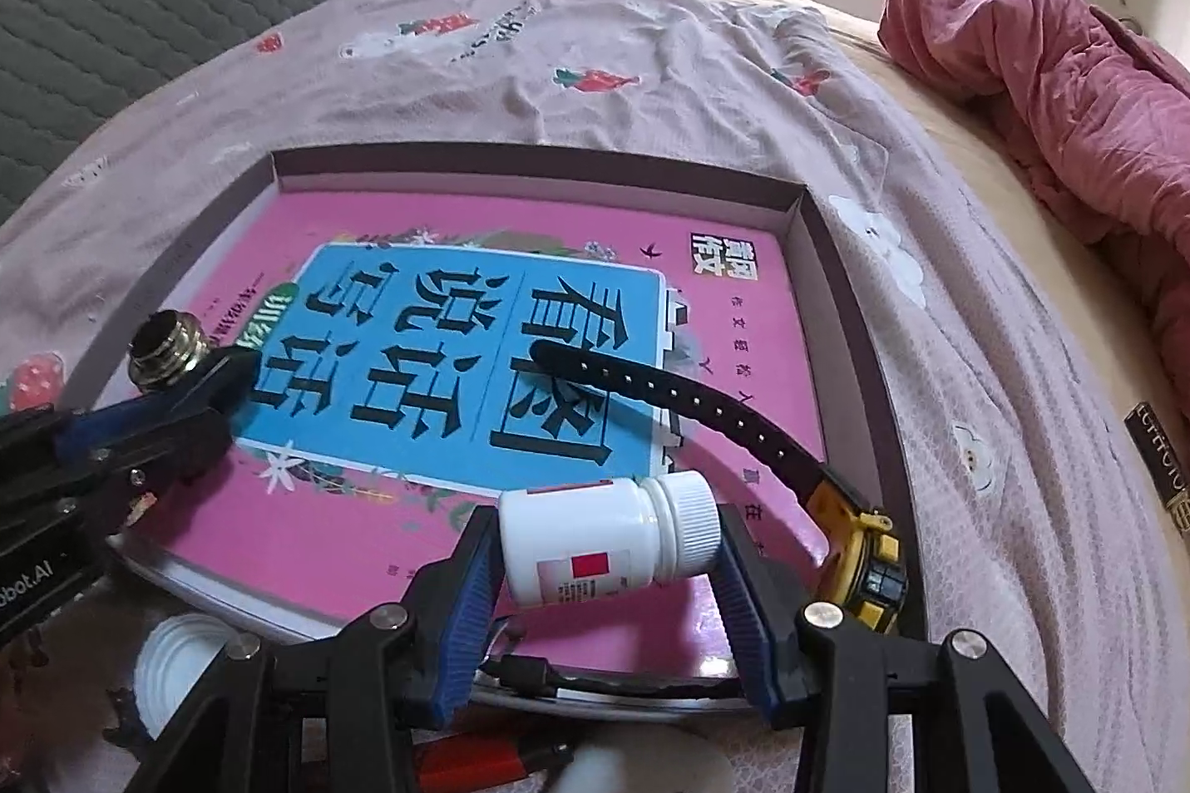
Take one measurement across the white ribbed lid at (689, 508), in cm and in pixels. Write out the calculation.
Physical size ≈ 2.3 cm
Edges: (683, 471), (701, 573)
Size in the image = √((701 − 683)² + (573 − 471)²) = 104 px
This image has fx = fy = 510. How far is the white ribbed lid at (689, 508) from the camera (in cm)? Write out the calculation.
Depth = focal length × physical size / size in the image = 510 × 2.3 / 104 = 11.3 cm
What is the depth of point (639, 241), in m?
0.232
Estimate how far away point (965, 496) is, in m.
0.167
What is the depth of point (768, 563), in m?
0.092
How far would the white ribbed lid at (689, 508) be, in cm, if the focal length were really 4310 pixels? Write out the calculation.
Depth = focal length × physical size / size in the image = 4310 × 2.3 / 104 = 95.3 cm
